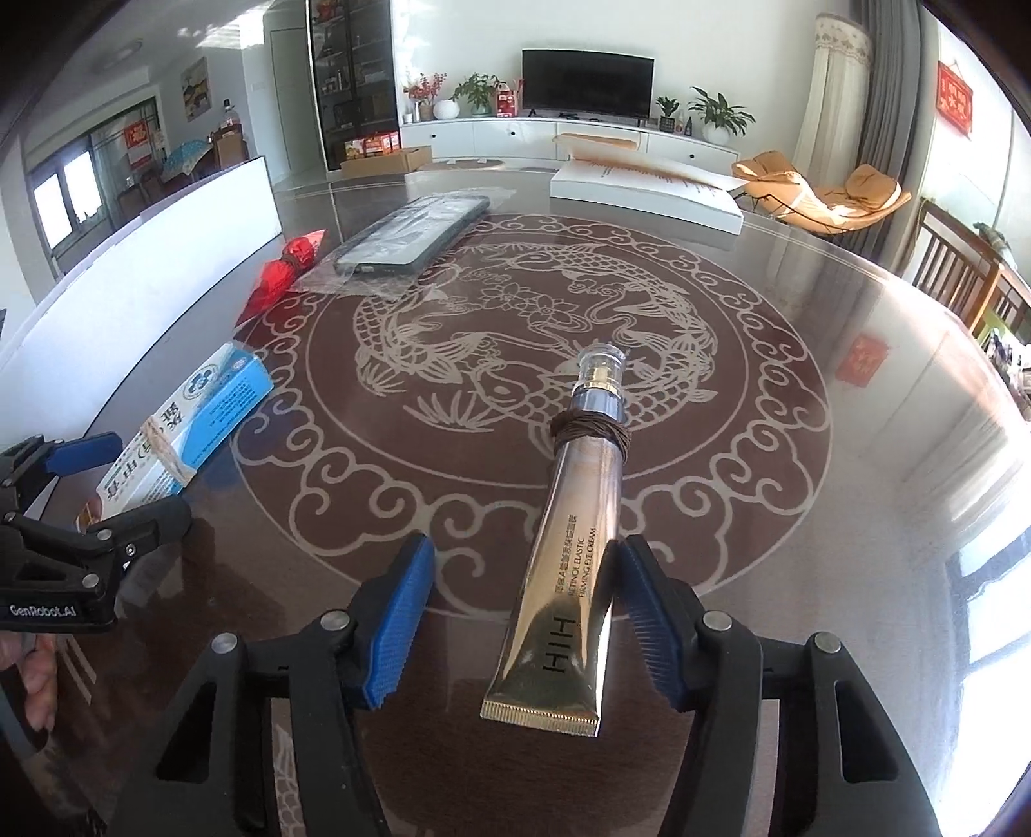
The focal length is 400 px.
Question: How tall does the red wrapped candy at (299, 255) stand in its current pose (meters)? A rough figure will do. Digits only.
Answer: 0.03

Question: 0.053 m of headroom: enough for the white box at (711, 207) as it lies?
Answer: yes

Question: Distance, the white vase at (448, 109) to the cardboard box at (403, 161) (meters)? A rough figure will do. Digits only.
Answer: 0.56

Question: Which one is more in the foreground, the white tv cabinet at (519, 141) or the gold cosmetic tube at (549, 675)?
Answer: gold cosmetic tube

